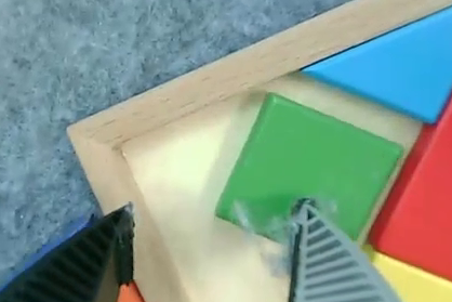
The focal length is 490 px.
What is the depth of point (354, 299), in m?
0.089
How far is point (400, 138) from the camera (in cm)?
12.4
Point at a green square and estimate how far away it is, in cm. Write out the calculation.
Location: (310, 163)
Opposite edges: (242, 152), (375, 207)
Span in the image = √((375 - 242)² + (207 - 152)²) = 144 px
Physical span ≈ 3.5 cm
Depth = focal length × physical span / span in the image = 490 × 3.5 / 144 = 11.9 cm
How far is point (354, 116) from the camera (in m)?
0.125
